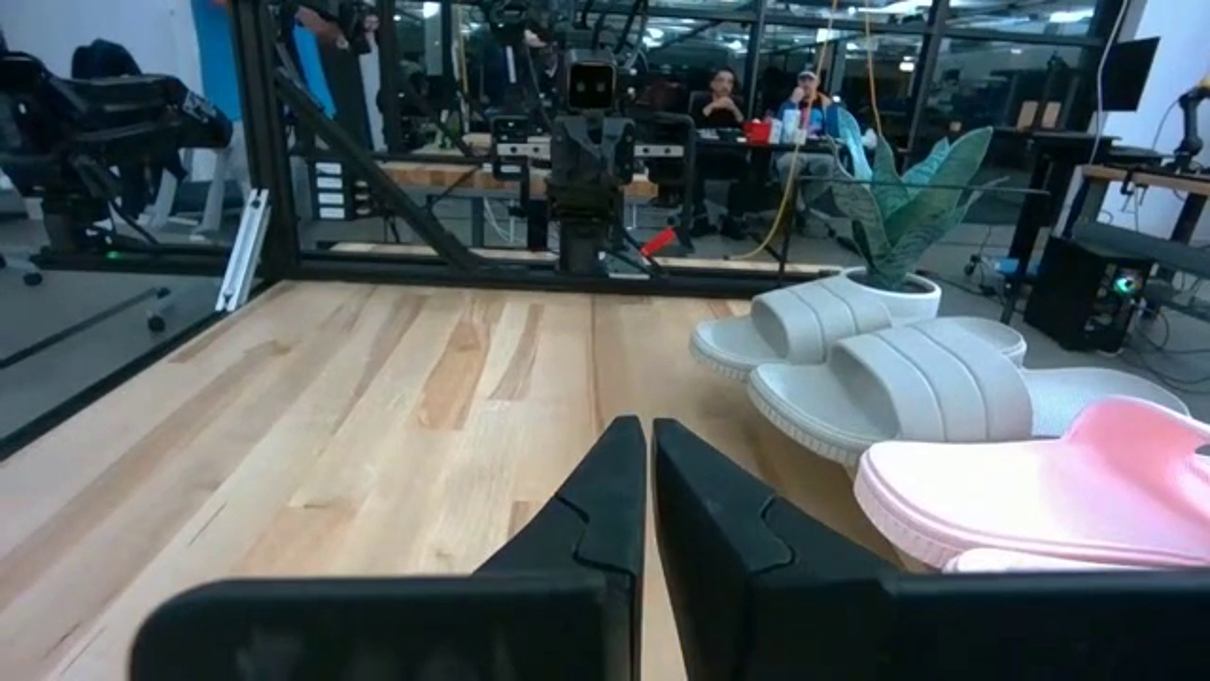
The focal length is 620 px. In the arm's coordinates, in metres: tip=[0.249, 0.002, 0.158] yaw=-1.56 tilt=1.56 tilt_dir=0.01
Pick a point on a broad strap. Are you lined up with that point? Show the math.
Broad strap: pixel (808, 314)
Where the gripper would land if lowered vertically: below the picture
Offset right in the picture ≈ 0.143 m
Offset up in the picture ≈ 0.325 m
Picture right, in the arm's axes = (cos(yaw), sin(yaw)) = (cos(-1.56), sin(-1.56)) = (0.011, -1.000)
Picture up, in the arm's axes = (-sin(yaw), cos(yaw)) = (1.000, 0.011)
Move = offset right × picture right + offset up × picture up = 0.143 × (0.011, -1.000) + 0.325 × (1.000, 0.011) = (0.327, -0.139) m
Target = tip + move = (0.249, 0.002) + (0.327, -0.139) = (0.576, -0.137) m
Distance to move = √(0.327² + (-0.139)²) = 0.355 m
Lined up (within 0.02 m)? 0.355 ≥ 0.02, so no
